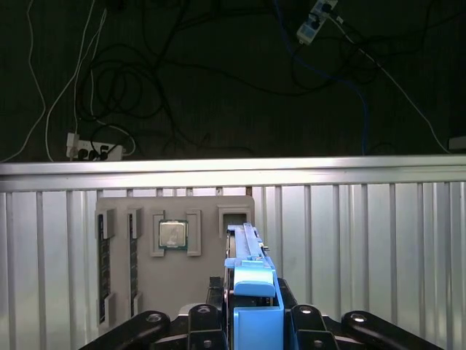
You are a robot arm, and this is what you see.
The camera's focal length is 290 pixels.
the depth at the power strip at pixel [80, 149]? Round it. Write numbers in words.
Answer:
forty-seven inches
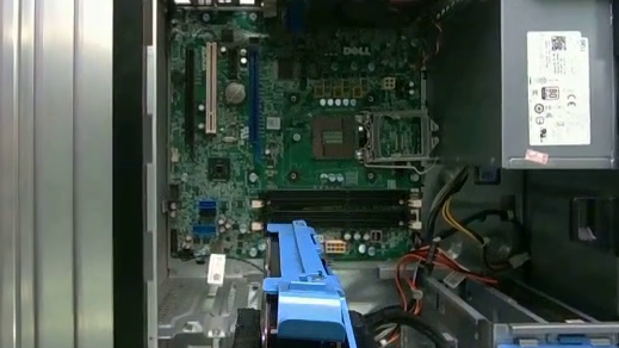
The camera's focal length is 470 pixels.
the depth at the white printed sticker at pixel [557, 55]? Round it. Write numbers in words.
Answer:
thirteen inches
